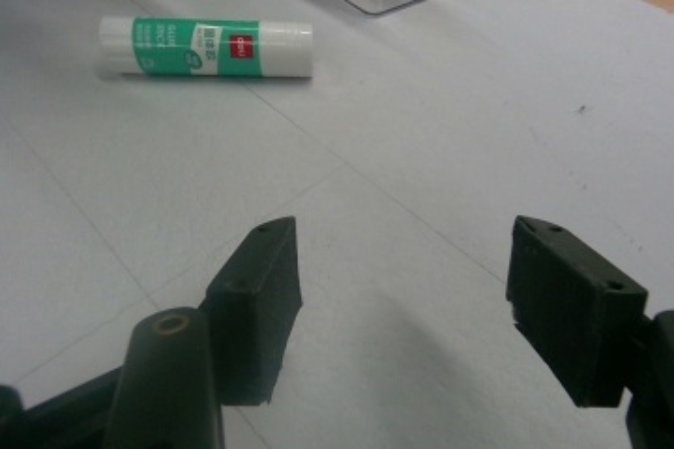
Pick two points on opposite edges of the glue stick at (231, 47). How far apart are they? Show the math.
Real span ≈ 9.5 cm
Opposite edges: (101, 44), (311, 49)
Span in pixels = √((311 - 101)² + (49 - 44)²) = 210 px
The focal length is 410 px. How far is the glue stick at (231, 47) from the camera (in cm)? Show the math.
Distance = focal length · real span / span in pixels = 410 · 9.5 / 210 = 18.5 cm
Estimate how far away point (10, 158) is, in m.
0.164
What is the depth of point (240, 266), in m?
0.078
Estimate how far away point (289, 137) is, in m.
0.186
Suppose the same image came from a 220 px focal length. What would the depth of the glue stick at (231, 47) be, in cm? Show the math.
Distance = focal length · real span / span in pixels = 220 · 9.5 / 210 = 10.0 cm
